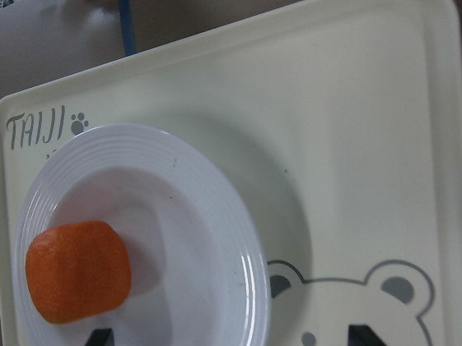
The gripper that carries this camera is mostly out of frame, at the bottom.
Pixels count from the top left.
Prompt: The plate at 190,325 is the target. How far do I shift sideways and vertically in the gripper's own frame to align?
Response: 1.9 cm to the left, 5.0 cm down

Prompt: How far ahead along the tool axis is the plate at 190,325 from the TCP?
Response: ~11.4 cm

